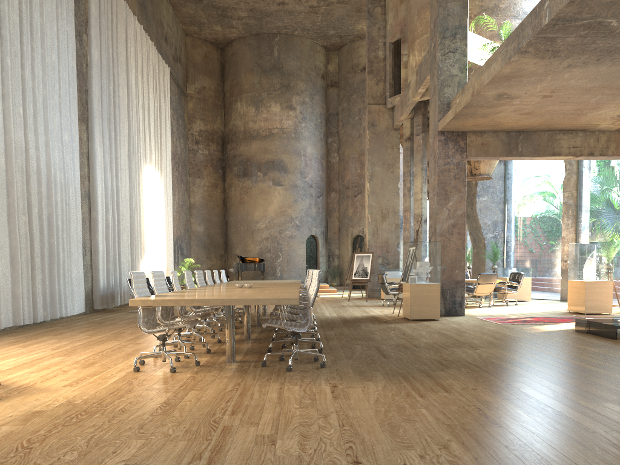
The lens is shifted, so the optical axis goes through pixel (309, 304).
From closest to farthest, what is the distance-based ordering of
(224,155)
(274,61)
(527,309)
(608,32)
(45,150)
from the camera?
(608,32) < (45,150) < (527,309) < (274,61) < (224,155)

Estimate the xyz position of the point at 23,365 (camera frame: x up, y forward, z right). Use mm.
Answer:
(-671, 5854, -3147)

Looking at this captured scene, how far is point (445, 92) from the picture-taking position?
36.0ft

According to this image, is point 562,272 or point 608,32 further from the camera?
point 562,272

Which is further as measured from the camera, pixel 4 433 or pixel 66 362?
pixel 66 362

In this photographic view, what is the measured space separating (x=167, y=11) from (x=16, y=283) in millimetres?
15944

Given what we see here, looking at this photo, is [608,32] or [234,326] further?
[608,32]

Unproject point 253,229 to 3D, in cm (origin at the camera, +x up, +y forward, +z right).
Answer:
(348, 2462, -262)

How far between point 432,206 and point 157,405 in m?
8.90

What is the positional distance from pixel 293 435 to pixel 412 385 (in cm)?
172

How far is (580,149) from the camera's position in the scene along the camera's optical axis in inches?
437

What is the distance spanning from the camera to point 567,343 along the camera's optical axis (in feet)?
23.5

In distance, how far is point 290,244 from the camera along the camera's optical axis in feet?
80.6

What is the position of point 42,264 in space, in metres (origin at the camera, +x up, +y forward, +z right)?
(0.76, 10.20, -5.14)

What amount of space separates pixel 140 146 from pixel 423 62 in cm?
873

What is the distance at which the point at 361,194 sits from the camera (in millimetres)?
24924

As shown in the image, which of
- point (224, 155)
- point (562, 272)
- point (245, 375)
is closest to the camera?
point (245, 375)

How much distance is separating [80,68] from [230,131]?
42.8 feet

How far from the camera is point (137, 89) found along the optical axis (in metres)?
16.3

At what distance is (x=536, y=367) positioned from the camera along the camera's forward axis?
217 inches

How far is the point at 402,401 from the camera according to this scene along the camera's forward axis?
413 cm

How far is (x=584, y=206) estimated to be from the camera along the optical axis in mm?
29025

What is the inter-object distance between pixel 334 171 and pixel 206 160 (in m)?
6.22
